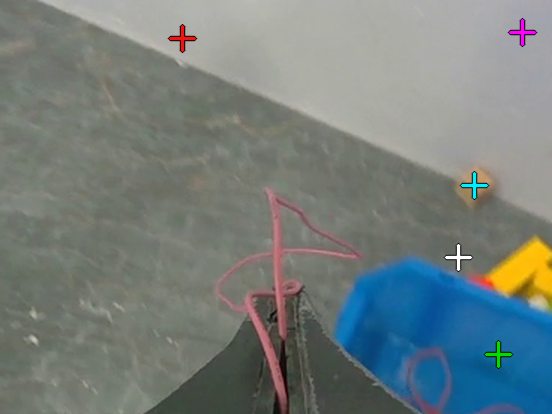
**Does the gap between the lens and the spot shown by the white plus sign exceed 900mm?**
No

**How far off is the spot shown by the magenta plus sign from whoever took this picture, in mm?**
514

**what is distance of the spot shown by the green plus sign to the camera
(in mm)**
513

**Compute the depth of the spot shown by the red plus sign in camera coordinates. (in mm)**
743

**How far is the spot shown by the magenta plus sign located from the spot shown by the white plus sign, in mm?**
214

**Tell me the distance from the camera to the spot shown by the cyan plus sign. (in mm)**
634

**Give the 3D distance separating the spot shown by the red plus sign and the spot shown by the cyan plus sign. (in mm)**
363

